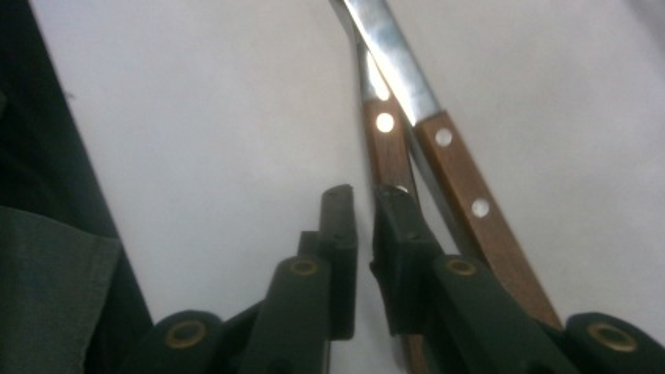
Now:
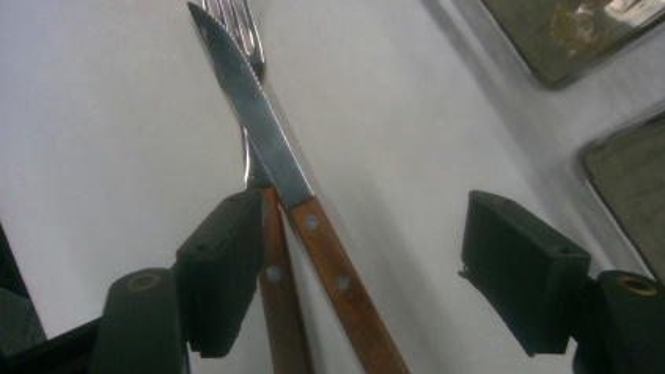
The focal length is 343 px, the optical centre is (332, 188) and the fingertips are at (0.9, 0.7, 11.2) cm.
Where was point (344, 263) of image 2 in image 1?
[483, 184]
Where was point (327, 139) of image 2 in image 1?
[452, 54]
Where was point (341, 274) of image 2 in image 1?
[480, 197]
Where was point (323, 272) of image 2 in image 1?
[458, 193]
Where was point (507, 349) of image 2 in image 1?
out of view
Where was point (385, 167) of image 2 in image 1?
[519, 88]
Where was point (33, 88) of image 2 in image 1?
out of view
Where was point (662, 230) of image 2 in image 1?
out of view
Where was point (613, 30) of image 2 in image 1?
out of view
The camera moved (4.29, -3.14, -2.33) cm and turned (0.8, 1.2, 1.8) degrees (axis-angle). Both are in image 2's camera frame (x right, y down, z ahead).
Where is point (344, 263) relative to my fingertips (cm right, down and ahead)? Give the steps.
In image 1: (483, 184)
Lens distortion: small
Without the rotation = (483, 184) rotated by (-0.8, -1.2, -1.8) degrees = (474, 184)
Parallax in x = 474 − 344 = 130 px
Pixels from centre = 474 − 332 = 142 px
Depth = (focal length × move right − pixels from centre × move ahead) / parallax = (343 × 4.29 − 142 × (-2.33)) / 130 = (1471.47 − (-330.86)) / 130 = 1802.33 / 130 = 13.9 cm
Right of the camera = (x − centre x) × depth / focal length = (344 − 332) × 13.9 / 343 = 0.5 cm
Down from the camera = (y − centre y) × depth / focal length = (263 − 188) × 13.9 / 343 = 3.0 cm
From the fingertips = (right, down, depth) − fingertips = (0.5, 3.0, 13.9) − (0.9, 0.7, 11.2) = (-0.4, 2.3, 2.7) cm
Would the fingertips close on that exact spot? no
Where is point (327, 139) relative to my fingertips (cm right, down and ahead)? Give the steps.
In image 1: (452, 54)
Lens distortion: small
Without the rotation = (452, 54) rotated by (-0.8, -1.2, -1.8) degrees = (439, 57)
Parallax in x = 439 − 327 = 112 px
Pixels from centre = 439 − 332 = 107 px
Depth = (focal length × move right − pixels from centre × move ahead) / parallax = (343 × 4.29 − 107 × (-2.33)) / 112 = (1471.47 − (-249.31)) / 112 = 1720.78 / 112 = 15.4 cm
Right of the camera = (x − centre x) × depth / focal length = (327 − 332) × 15.4 / 343 = -0.2 cm
Down from the camera = (y − centre y) × depth / focal length = (139 − 188) × 15.4 / 343 = -2.2 cm
From the fingertips = (right, down, depth) − fingertips = (-0.2, -2.2, 15.4) − (0.9, 0.7, 11.2) = (-1.1, -2.9, 4.2) cm
Would the fingertips close on that exact spot? no
